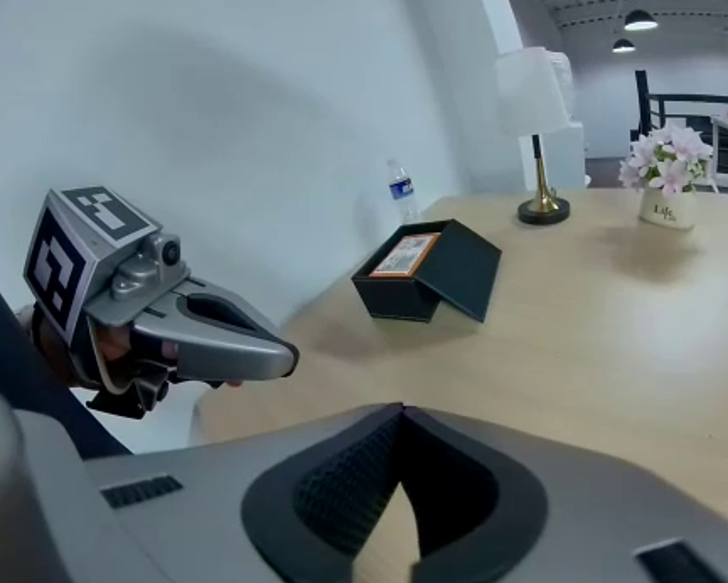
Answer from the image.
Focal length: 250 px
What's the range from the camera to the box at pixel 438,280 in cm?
The box at pixel 438,280 sits about 36.0 cm away.
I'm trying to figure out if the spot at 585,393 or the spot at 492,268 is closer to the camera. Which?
The nearer one is the spot at 585,393.
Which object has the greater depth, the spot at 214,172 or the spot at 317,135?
Looks like the spot at 317,135.
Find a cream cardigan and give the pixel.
I don't see the cream cardigan anywhere in the frame.
